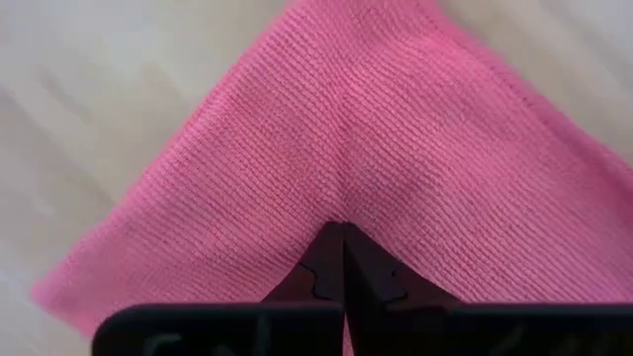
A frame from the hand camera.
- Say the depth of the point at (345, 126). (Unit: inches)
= 4.2
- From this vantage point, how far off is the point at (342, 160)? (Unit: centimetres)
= 10.8
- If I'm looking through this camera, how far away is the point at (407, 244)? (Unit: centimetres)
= 10.7
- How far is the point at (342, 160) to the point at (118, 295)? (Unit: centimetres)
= 9.3
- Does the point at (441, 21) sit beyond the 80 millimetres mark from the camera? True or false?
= True
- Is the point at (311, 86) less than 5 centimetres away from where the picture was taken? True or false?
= False
